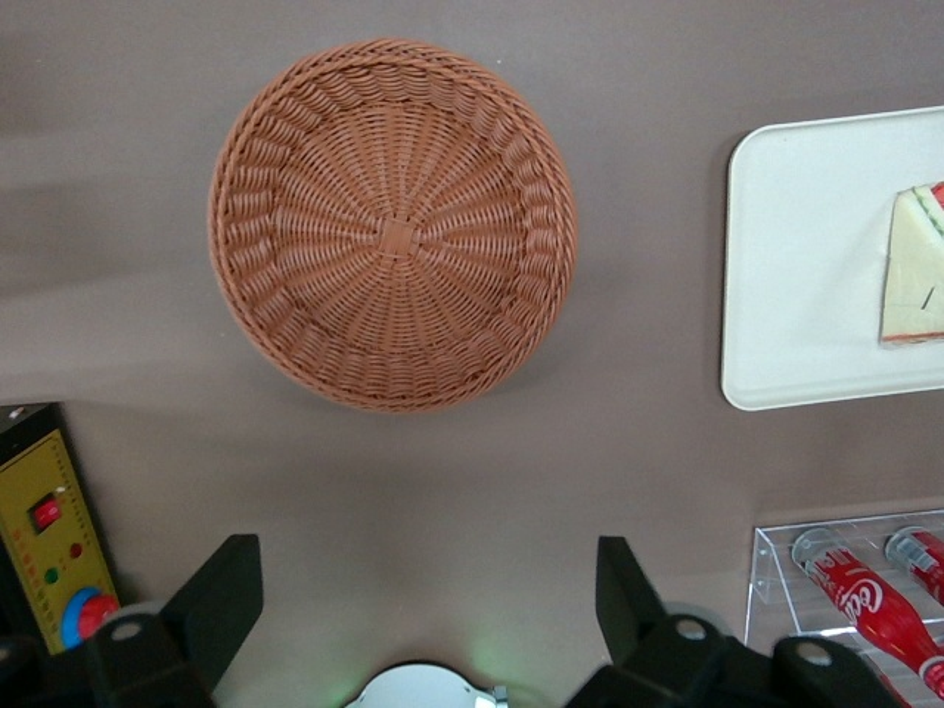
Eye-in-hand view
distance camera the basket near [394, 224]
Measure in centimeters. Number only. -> 49.0
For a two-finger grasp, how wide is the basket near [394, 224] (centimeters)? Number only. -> 28.5
